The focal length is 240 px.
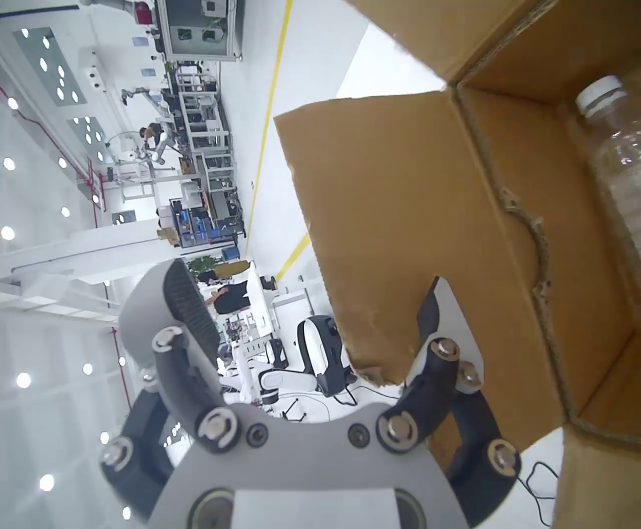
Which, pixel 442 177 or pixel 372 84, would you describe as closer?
pixel 442 177

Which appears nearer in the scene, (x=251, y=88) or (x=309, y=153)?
(x=309, y=153)

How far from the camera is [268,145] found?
274.5 centimetres

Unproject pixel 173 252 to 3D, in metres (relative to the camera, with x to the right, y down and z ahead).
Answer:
(-2.815, -0.295, 4.815)

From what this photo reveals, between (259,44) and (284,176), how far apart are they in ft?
4.29

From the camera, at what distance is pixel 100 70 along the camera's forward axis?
171.60 inches

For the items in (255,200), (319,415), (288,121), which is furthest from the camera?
(255,200)

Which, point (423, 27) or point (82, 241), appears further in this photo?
point (82, 241)

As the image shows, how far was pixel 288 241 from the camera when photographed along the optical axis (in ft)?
9.63

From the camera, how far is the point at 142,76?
15.211 ft

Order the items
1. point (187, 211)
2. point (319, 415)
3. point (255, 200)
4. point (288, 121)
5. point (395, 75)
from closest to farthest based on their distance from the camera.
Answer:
point (288, 121), point (395, 75), point (319, 415), point (255, 200), point (187, 211)

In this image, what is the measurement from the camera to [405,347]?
128mm

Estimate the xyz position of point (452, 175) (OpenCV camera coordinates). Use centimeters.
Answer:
(8.7, -5.7, 14.5)

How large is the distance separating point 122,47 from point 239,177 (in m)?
3.40

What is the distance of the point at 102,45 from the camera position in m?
4.07

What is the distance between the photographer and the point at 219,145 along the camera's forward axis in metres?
4.61

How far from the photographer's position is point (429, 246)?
136 mm

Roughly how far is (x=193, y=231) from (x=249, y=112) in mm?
2767

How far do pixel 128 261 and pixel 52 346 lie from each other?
6.250 feet

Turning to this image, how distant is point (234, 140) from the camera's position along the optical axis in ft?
14.12

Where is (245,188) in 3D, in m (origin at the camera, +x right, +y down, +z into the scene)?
(-1.208, -1.444, 4.387)

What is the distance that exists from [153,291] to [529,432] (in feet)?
0.70

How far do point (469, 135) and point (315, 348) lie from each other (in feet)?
6.89
